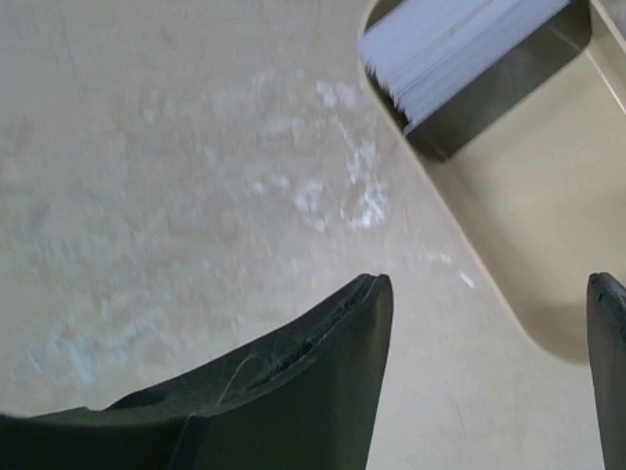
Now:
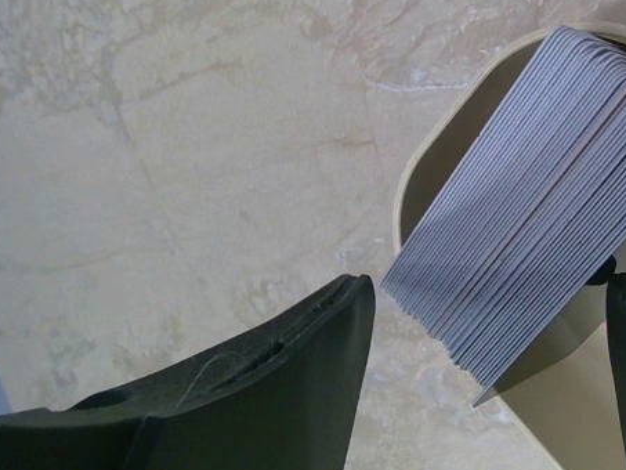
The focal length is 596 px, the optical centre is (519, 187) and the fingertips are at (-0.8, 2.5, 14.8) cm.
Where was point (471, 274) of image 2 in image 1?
[419, 51]
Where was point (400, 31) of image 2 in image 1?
out of view
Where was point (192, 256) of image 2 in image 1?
[82, 64]
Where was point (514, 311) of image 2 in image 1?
[435, 79]
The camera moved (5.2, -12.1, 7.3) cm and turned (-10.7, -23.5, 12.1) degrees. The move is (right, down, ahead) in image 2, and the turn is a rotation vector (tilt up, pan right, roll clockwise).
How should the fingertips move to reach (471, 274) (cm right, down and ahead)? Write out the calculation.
Match in image 1: (419, 51)
Lens distortion: small
With the camera's turn undone = (419, 51) rotated by (10.7, 23.5, -12.1) degrees = (626, -75)
Disparity in y = -75 - 274 = -349 px
Pixels from centre = -75 - 187 = -262 px
Depth = (focal length * move down - pixels from centre * move ahead) / disparity = (596 * (-12.1) - (-262) * 7.3) / (-349) = (-7211.6 - (-1912.6)) / (-349) = -5299 / (-349) = 15.2 cm
Right of the camera = (x - centre x) * depth / focal length = (471 - 519) * 15.2 / 596 = -1.2 cm
Down from the camera = (y - centre y) * depth / focal length = (274 - 187) * 15.2 / 596 = 2.2 cm
From the fingertips = (right, down, depth) - fingertips = (-1.2, 2.2, 15.2) - (-0.8, 2.5, 14.8) = (-0.4, -0.3, 0.4) cm
Between the fingers? yes
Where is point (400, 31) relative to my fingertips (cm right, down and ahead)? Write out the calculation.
Match in image 1: out of view, so can't triangulate
Depth by eye ~ 20.5 cm
Right of the camera = (x - centre x) * depth / focal length = (400 - 519) * 20.5 / 596 = -4.1 cm
Down from the camera = (y - centre y) * depth / focal length = (31 - 187) * 20.5 / 596 = -5.4 cm
From the fingertips = (right, down, depth) - fingertips = (-4.1, -5.4, 20.5) - (-0.8, 2.5, 14.8) = (-3.3, -7.9, 5.7) cm
Between the fingers? no
